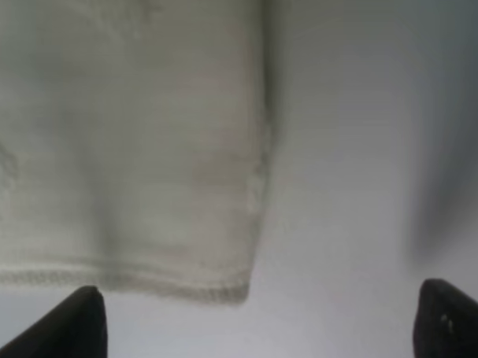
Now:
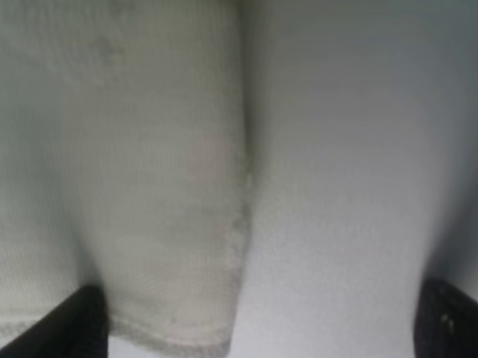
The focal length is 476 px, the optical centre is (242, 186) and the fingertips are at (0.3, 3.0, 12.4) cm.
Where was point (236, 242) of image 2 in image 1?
[256, 187]
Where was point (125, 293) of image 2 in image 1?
[149, 242]
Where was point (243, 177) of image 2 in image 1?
[263, 126]
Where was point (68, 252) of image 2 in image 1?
[93, 199]
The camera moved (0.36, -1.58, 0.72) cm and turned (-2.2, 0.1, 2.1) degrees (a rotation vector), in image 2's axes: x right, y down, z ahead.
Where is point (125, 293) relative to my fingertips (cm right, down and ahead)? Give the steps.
Same point in image 1: (149, 242)
Lens distortion: small
Corrected for the turn = (149, 242) rotated by (2.2, -0.1, -2.1) degrees = (150, 227)
Disparity in y = 227 - 293 = -66 px
Pixels from centre = 227 - 186 = 41 px
Depth = (focal length × move down - pixels from centre × move ahead) / disparity = (476 × (-1.58) - 41 × 0.72) / (-66) = (-752.08 - 29.52) / (-66) = -781.6 / (-66) = 11.8 cm
Right of the camera = (x - centre x) × depth / focal length = (125 - 242) × 11.8 / 476 = -2.9 cm
Down from the camera = (y - centre y) × depth / focal length = (293 - 186) × 11.8 / 476 = 2.7 cm
Offset = (right, down, depth) - fingertips = (-2.9, 2.7, 11.8) - (0.3, 3.0, 12.4) = (-3.2, -0.3, -0.6) cm
Would the fingertips close on that exact spot? maybe
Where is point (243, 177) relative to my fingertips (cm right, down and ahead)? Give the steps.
Same point in image 1: (263, 126)
Lens distortion: small
Corrected for the turn = (263, 126) rotated by (2.2, -0.1, -2.1) degrees = (260, 107)
Disparity in y = 107 - 177 = -70 px
Pixels from centre = 107 - 186 = -79 px
Depth = (focal length × move down - pixels from centre × move ahead) / disparity = (476 × (-1.58) - (-79) × 0.72) / (-70) = (-752.08 - (-56.88)) / (-70) = -695.2 / (-70) = 9.9 cm
Right of the camera = (x - centre x) × depth / focal length = (243 - 242) × 9.9 / 476 = 0.0 cm
Down from the camera = (y - centre y) × depth / focal length = (177 - 186) × 9.9 / 476 = -0.2 cm
Offset = (right, down, depth) - fingertips = (0.0, -0.2, 9.9) - (0.3, 3.0, 12.4) = (-0.3, -3.2, -2.5) cm
Would the fingertips close on that exact spot? no
